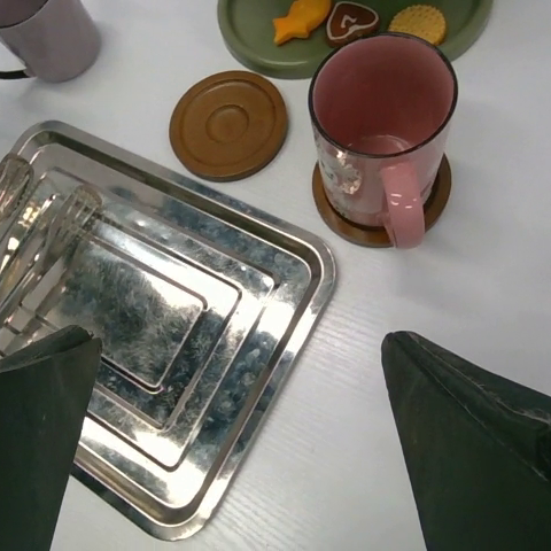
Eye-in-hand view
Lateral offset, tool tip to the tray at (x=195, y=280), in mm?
42 mm left, more or less.

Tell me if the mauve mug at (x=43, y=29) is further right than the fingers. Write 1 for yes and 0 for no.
0

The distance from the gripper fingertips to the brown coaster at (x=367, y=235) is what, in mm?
261 mm.

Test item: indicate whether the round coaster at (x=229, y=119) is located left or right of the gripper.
Hmm, left.

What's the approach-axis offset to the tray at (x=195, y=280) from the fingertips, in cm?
It's 18.1 cm.

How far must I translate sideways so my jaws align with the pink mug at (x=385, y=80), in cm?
About 9.3 cm right, I think.

